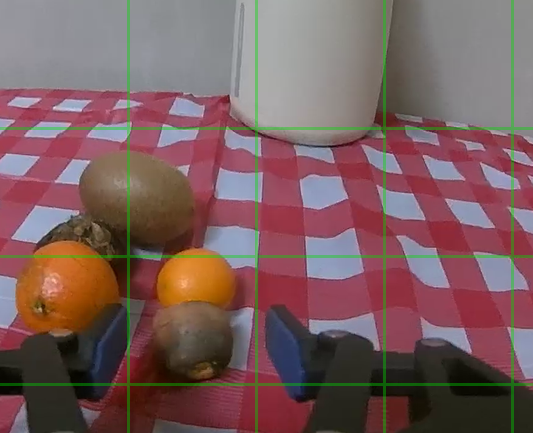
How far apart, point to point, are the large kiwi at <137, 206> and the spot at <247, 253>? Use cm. roughly 6.4 cm
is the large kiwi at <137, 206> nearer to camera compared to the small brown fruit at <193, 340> nope
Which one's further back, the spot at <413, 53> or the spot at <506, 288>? the spot at <413, 53>
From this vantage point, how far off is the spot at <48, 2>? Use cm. roughly 40.8 cm
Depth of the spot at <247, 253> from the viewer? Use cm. roughly 23.7 cm
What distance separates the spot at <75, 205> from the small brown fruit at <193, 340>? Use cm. roughly 14.3 cm
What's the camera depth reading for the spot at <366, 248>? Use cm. roughly 23.9 cm
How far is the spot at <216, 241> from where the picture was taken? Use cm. roughly 24.3 cm
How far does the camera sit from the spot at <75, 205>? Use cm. roughly 25.3 cm
